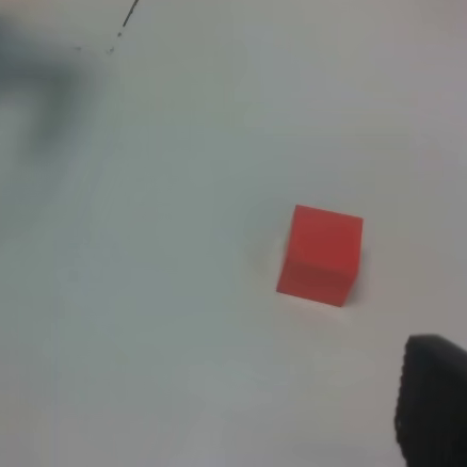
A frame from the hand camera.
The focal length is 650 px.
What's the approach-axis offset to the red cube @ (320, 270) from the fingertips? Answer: ~229 millimetres
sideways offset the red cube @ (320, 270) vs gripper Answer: right: 109 millimetres
